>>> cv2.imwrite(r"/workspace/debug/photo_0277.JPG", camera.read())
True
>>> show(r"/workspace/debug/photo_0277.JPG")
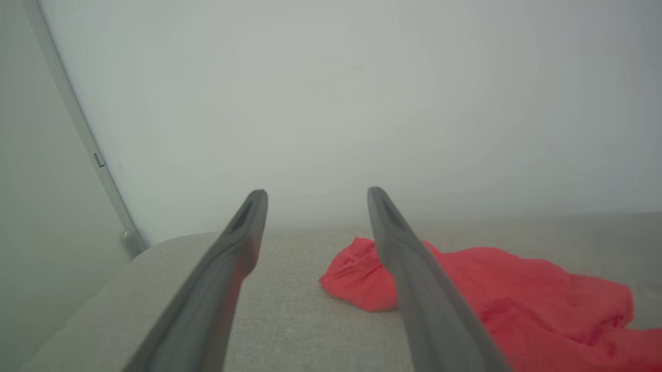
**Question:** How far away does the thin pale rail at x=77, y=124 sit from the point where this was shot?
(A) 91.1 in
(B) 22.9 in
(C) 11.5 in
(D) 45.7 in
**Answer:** B

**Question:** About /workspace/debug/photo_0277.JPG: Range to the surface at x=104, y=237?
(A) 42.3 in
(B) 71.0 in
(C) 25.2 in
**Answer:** C

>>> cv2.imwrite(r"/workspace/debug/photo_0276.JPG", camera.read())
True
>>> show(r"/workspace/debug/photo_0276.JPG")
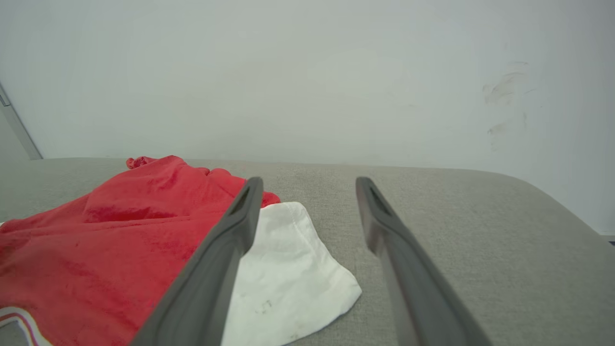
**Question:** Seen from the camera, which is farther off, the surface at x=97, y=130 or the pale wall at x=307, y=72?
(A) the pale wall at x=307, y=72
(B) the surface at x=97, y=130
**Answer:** B

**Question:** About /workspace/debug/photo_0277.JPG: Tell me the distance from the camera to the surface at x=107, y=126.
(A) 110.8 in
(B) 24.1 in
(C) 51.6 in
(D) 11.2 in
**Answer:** B

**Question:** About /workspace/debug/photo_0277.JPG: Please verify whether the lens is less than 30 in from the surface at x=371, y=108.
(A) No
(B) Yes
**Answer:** B

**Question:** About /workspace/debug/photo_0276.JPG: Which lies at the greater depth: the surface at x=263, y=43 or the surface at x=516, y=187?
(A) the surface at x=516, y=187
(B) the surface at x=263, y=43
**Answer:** B

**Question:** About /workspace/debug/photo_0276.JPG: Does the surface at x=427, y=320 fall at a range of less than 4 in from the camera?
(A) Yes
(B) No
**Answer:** A

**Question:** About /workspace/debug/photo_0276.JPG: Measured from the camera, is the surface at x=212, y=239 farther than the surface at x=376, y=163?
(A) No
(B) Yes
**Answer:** A

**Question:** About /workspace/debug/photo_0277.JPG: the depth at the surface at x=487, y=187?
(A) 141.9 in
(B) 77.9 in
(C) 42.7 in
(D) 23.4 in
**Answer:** D

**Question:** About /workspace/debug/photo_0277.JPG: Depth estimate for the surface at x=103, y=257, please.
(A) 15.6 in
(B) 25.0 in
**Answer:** B

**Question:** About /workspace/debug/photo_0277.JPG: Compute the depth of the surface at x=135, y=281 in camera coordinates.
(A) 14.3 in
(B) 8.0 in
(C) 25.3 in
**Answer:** A

